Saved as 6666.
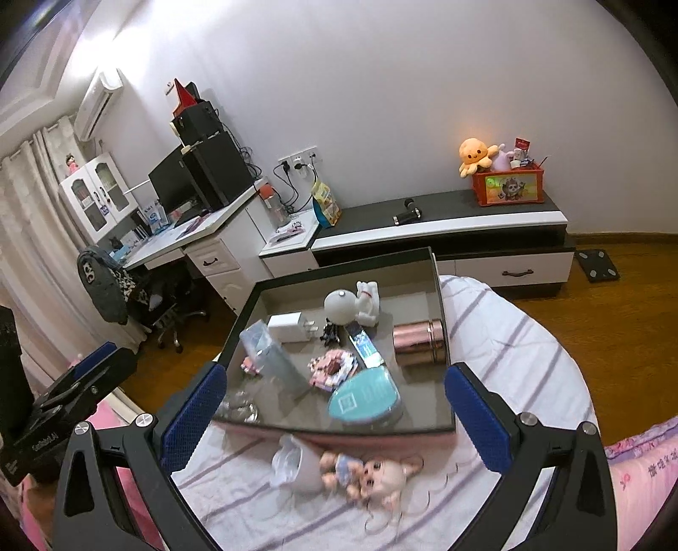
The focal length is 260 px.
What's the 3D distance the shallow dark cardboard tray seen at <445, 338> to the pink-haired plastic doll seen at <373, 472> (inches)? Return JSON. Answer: {"result_in": 5.5}
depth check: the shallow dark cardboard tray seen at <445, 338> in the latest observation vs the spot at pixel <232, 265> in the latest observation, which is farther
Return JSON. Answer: {"result": "spot at pixel <232, 265> in the latest observation"}
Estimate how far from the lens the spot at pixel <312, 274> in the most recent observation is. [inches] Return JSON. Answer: {"result_in": 15.3}
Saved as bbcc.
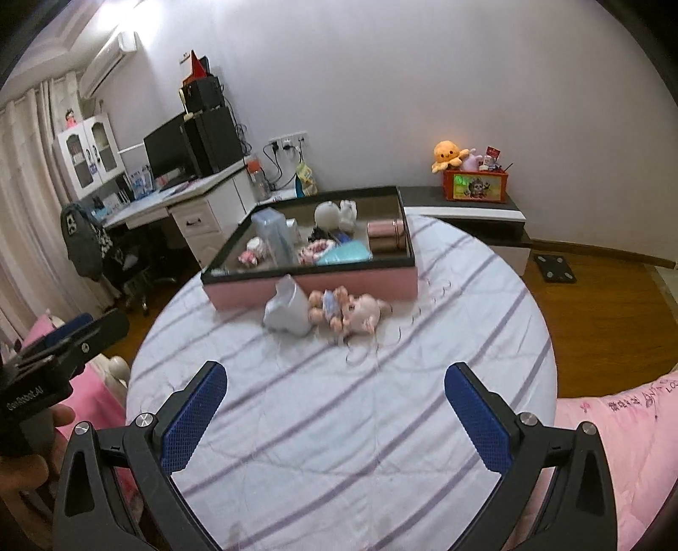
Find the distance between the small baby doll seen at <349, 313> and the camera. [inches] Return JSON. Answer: {"result_in": 10.6}
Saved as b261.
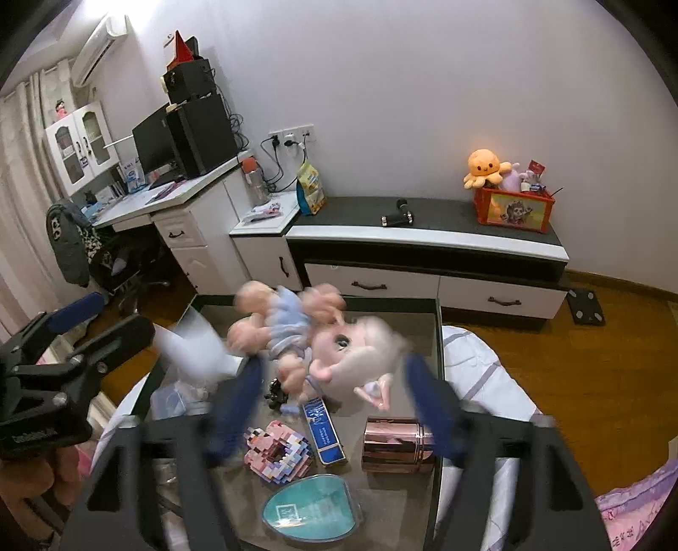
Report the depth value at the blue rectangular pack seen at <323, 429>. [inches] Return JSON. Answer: {"result_in": 7.7}
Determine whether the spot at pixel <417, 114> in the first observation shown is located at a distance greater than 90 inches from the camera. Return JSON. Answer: {"result": false}
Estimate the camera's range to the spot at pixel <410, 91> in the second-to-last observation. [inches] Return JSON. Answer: {"result_in": 39.7}
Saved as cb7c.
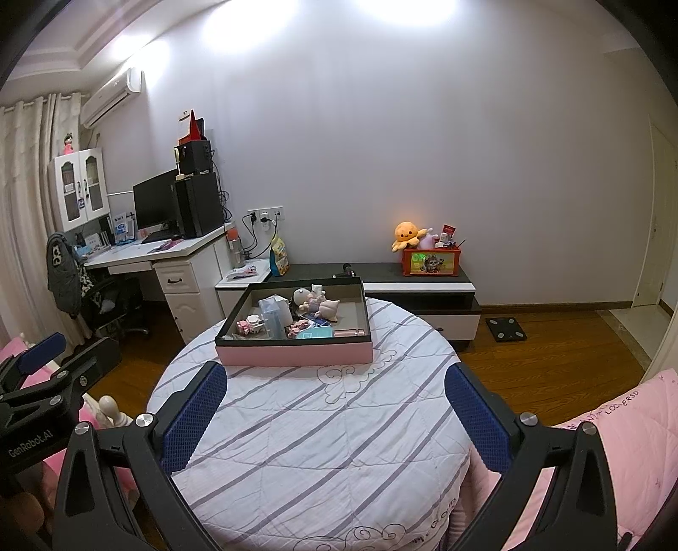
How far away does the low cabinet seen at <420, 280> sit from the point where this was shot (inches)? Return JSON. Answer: {"result_in": 54.3}
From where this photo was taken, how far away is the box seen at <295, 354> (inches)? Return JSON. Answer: {"result_in": 17.1}
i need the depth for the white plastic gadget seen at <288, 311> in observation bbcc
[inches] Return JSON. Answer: {"result_in": 10.7}
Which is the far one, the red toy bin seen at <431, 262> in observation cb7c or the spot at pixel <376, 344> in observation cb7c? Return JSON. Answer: {"result": "red toy bin seen at <431, 262> in observation cb7c"}
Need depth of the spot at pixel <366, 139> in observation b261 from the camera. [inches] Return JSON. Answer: {"result_in": 40.6}
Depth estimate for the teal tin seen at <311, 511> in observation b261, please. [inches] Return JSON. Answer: {"result_in": 5.2}
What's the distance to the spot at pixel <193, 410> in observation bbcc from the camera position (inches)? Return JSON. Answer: {"result_in": 3.0}
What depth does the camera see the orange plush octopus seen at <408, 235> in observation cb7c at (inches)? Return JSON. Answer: {"result_in": 54.2}
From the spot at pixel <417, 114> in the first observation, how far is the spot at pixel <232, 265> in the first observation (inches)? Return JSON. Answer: {"result_in": 44.9}
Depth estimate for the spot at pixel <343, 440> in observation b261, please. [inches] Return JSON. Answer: {"result_in": 7.9}
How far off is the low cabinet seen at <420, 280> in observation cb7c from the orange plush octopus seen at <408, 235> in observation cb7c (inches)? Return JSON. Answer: {"result_in": 9.9}
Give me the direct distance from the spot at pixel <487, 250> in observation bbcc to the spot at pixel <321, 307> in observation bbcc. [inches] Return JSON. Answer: {"result_in": 10.3}
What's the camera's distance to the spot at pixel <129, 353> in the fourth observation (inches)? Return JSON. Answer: {"result_in": 60.5}
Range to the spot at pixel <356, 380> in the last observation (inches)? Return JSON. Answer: {"result_in": 16.0}
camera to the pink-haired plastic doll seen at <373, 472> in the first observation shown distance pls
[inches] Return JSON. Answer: {"result_in": 7.1}
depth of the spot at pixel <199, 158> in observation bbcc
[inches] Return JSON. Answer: {"result_in": 45.8}
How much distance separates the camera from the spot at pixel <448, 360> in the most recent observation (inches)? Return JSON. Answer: {"result_in": 16.5}
